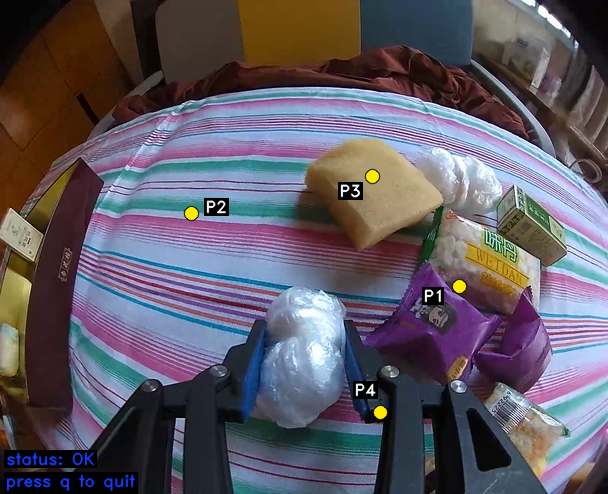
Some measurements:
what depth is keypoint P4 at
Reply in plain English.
6.3 centimeters or so.
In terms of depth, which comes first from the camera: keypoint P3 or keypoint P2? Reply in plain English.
That would be keypoint P3.
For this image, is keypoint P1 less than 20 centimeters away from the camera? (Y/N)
Y
